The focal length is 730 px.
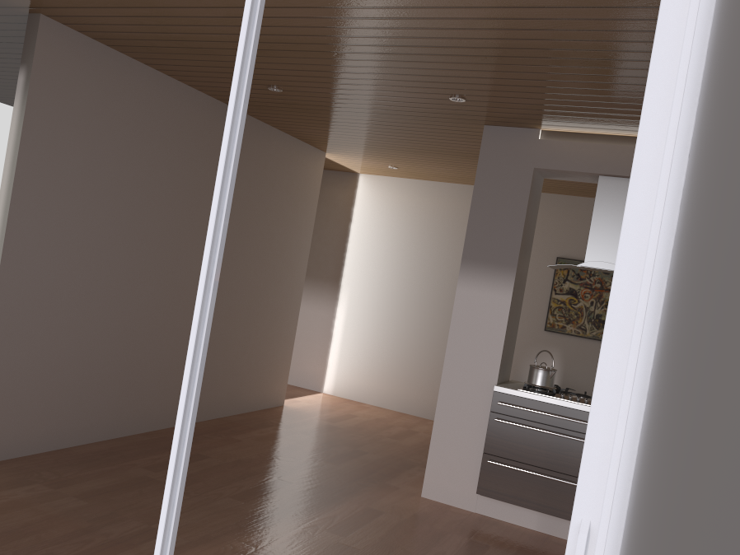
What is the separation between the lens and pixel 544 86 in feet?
13.4

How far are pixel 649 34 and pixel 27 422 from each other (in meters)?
4.15

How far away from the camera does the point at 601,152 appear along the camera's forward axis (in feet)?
16.1

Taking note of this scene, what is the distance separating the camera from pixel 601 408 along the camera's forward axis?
1.59m

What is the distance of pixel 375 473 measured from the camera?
5.67 m

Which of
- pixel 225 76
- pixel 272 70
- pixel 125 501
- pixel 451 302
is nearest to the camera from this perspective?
pixel 125 501

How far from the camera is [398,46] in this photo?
378 cm

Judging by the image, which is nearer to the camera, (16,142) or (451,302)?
(16,142)

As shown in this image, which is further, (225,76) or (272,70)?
(225,76)

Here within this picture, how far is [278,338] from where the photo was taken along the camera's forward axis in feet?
24.1

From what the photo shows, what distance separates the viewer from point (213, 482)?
4.76 metres

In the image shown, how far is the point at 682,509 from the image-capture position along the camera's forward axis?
4.82ft

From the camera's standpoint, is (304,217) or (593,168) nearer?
(593,168)

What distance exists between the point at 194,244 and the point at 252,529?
2590mm

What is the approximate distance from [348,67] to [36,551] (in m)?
3.04

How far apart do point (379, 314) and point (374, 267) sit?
0.57 metres

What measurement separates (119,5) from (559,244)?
5358 millimetres

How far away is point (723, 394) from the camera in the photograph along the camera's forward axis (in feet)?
4.77

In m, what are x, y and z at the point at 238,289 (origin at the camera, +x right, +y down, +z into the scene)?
(-1.19, 0.11, 6.56)

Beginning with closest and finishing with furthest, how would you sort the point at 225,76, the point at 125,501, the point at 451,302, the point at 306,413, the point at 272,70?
the point at 125,501 < the point at 272,70 < the point at 225,76 < the point at 306,413 < the point at 451,302

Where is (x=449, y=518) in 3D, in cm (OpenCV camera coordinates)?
(53, 160, 488)

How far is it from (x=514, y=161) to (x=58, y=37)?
3.06m

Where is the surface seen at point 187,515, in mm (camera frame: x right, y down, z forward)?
(-1033, 1345, 4101)
